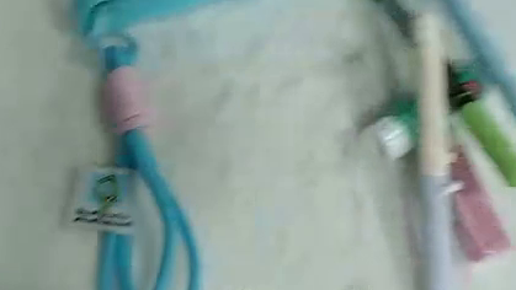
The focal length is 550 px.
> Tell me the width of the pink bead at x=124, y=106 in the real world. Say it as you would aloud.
Two centimetres
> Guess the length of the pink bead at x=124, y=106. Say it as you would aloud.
Three centimetres
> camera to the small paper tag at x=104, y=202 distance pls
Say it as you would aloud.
Twenty-four centimetres
